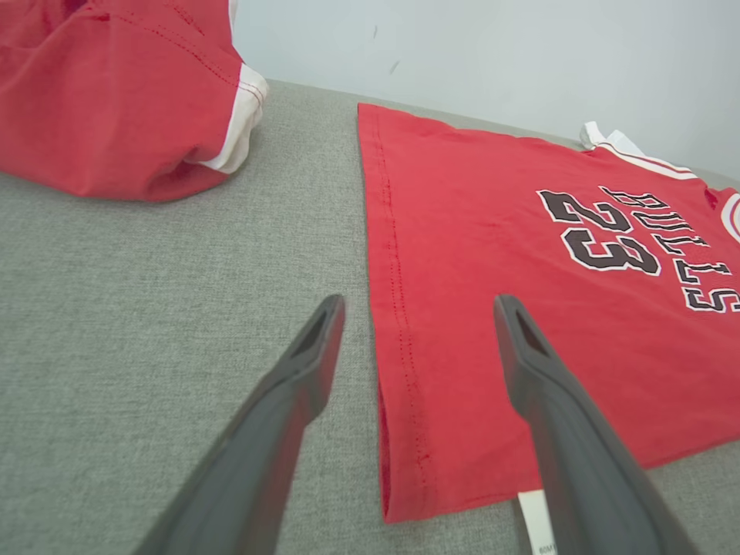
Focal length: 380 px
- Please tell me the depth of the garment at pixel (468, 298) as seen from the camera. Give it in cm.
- 19.8cm
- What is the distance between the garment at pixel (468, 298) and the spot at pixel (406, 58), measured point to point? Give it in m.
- 0.438m
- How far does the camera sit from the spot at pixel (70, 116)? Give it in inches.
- 8.0in
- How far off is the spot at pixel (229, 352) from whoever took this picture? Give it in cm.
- 16.3cm
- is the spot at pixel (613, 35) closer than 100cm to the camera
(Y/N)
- Y
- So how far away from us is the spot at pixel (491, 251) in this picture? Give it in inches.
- 8.9in
